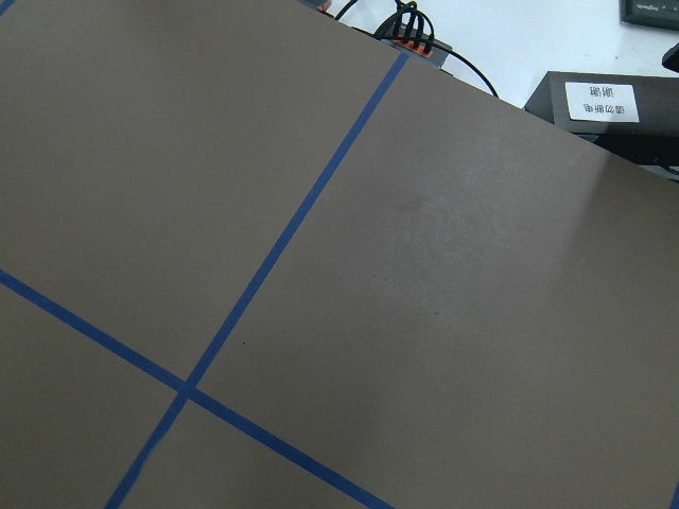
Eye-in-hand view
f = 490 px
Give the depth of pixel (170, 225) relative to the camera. 45.7 cm.
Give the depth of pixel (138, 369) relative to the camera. 41.8 cm.
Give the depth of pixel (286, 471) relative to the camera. 39.9 cm.
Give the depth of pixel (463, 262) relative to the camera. 45.7 cm.
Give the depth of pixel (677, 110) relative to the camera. 55.5 cm.
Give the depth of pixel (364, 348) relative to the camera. 43.0 cm.
